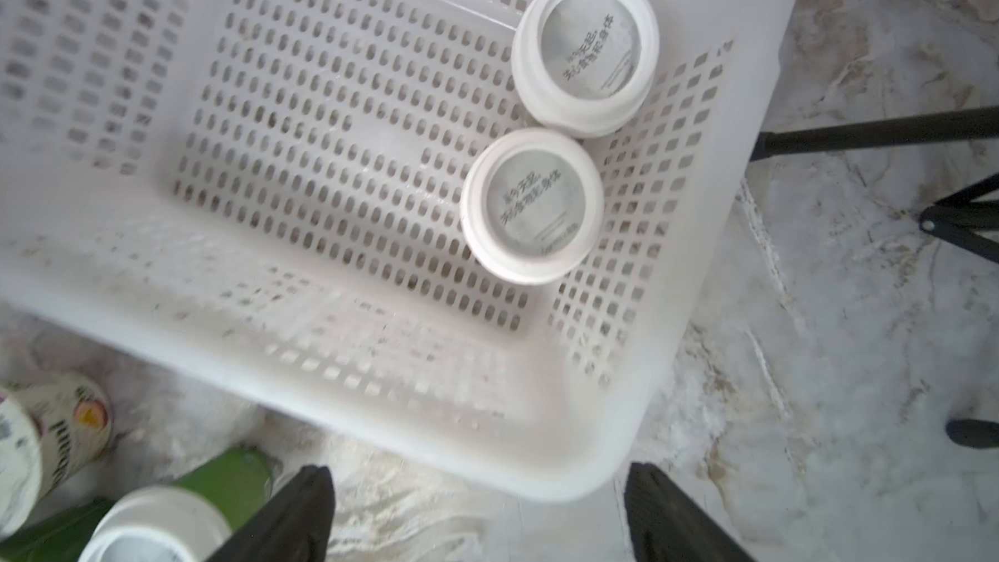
The end effector reaches the small white plastic yogurt cup at (532, 198) with its fingertips after moving 2 cm to the right, 4 cm up and 11 cm forward.
Relative to the gripper, the basket at (231, 112) is on the left.
The gripper's remaining advance to be level with the basket at (231, 112) is 21 cm.
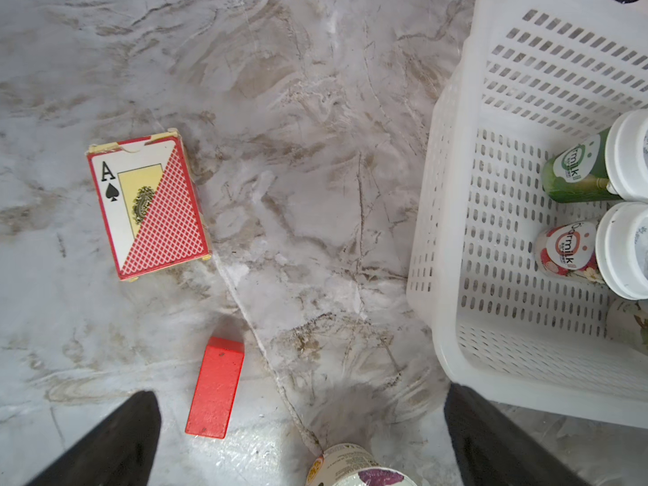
The end effector reaches the Chobani tub at (345, 469) with its fingertips after moving 3 cm to the right, 15 cm down and 6 cm forward.
Relative to the gripper, the small red block at (226, 352) is on the left.
The gripper's remaining advance to be level with the playing-card box at (140, 170) is 15 cm.
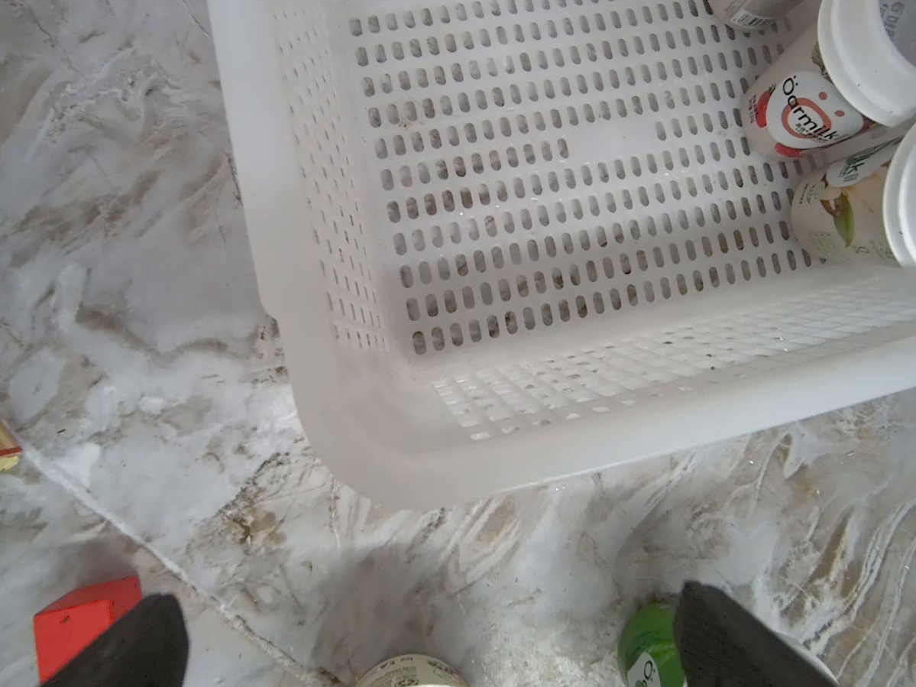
The end effector reaches the green round container at (651, 671) with its fingertips after moving 9 cm to the right, 13 cm down and 7 cm forward.
Relative to the gripper, the basket at (549, 301) is on the right.
The gripper's remaining advance to be level with the basket at (549, 301) is 17 cm.
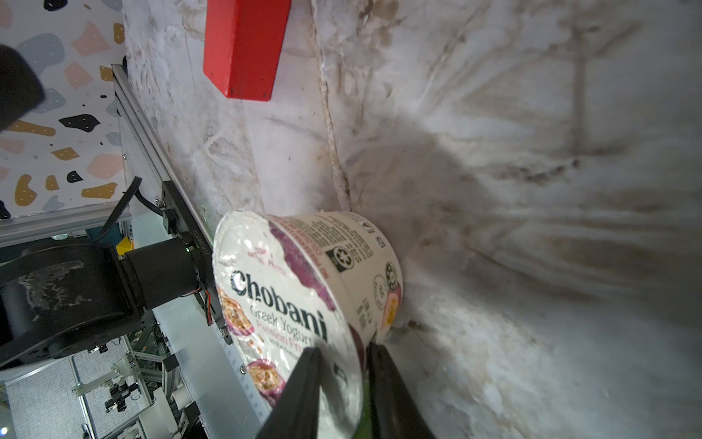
The end effector reaches the Chobani cup at (308, 276) with its fingertips after moving 1 cm to the left, 4 cm up and 0 cm forward.
